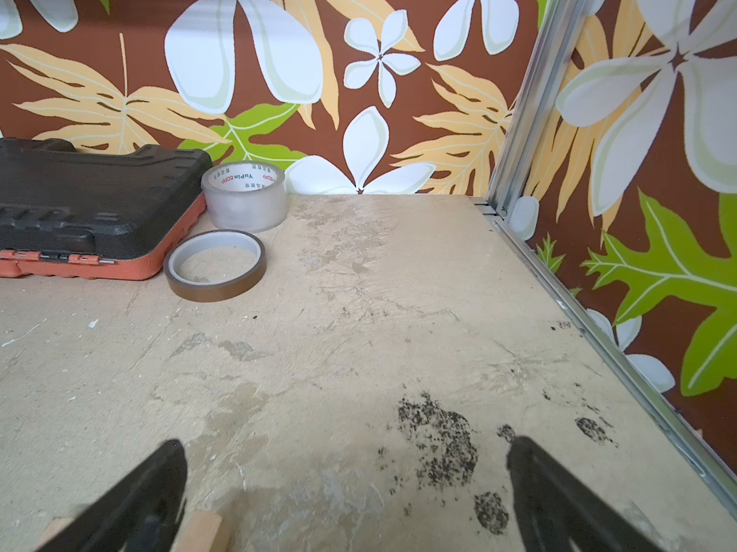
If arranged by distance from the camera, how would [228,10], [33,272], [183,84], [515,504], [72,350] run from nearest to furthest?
1. [515,504]
2. [72,350]
3. [33,272]
4. [228,10]
5. [183,84]

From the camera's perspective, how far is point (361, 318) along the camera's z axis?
281mm

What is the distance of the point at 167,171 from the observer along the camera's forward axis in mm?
333

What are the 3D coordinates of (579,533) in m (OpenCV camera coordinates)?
(0.042, 0.048, 0.068)

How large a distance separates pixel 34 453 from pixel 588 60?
23.27 inches

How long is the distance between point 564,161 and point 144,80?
20.79 inches

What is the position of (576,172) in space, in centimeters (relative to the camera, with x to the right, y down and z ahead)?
(24.8, -11.8, 40.9)

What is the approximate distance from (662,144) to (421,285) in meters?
0.243

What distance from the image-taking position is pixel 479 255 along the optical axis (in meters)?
0.375

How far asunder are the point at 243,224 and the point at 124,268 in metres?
0.124

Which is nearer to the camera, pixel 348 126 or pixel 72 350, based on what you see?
pixel 72 350

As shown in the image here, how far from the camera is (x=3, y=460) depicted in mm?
170

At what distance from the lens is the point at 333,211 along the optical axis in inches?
16.56

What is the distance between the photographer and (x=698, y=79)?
0.280 metres

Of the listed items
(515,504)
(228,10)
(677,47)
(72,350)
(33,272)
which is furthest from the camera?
(228,10)

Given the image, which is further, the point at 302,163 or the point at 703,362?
the point at 302,163

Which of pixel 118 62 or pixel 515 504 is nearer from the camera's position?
pixel 515 504

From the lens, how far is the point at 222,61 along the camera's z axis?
376 millimetres

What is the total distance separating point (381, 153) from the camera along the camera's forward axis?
1.553 ft

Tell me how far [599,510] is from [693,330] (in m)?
0.315

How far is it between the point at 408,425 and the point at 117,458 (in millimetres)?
175

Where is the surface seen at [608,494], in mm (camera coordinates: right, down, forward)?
(138, 118, 199)

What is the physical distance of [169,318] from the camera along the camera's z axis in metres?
0.259
